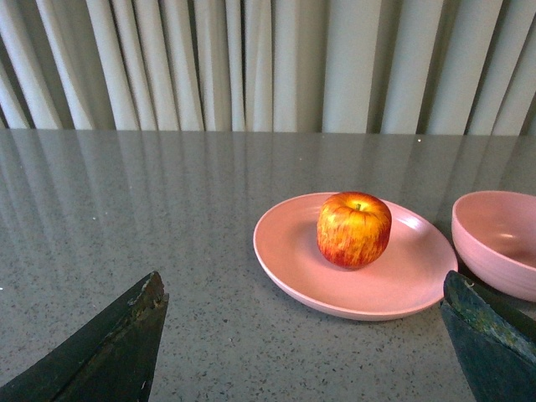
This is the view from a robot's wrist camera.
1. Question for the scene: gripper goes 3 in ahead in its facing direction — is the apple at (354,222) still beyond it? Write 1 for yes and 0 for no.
1
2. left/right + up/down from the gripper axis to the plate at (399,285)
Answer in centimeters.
Move 11 cm to the right and 15 cm down.
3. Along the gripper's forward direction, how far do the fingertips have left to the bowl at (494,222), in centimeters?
Estimated 23 cm.
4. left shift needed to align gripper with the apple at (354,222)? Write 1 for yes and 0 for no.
0
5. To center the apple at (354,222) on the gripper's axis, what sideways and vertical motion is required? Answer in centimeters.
Aligning the claw with the apple at (354,222) in the gripper frame takes 7 cm to the right and 9 cm down.
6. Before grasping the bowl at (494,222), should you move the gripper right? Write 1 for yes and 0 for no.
1
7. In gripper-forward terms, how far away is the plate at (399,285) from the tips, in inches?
Around 6 in to go.
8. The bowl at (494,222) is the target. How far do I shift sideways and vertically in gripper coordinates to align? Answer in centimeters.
The sideways and vertical offset from the gripper's axis to the bowl at (494,222) is 24 cm to the right and 13 cm down.
